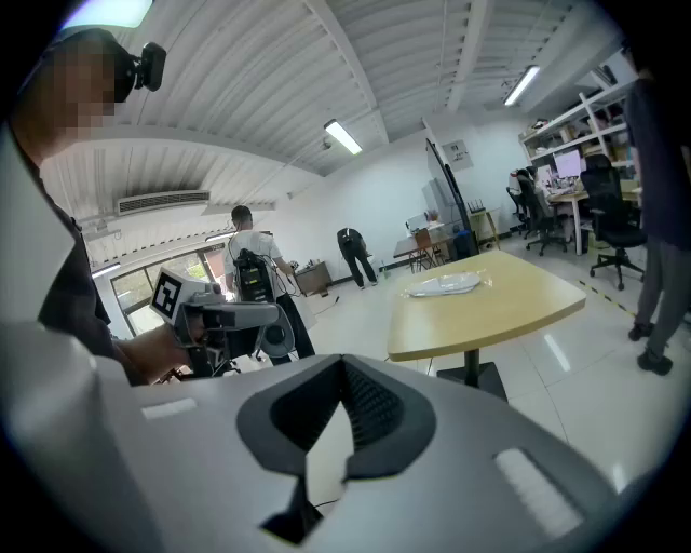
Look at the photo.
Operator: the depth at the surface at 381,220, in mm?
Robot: Around 3795 mm.
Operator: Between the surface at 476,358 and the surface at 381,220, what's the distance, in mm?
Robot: Roughly 3614 mm in a straight line.
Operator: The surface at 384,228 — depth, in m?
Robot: It's roughly 3.815 m from the lens.
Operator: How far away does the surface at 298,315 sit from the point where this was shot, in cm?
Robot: 120.4 cm or so.
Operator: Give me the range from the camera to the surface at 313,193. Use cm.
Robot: The depth is 424.5 cm.
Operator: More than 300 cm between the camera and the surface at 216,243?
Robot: Yes
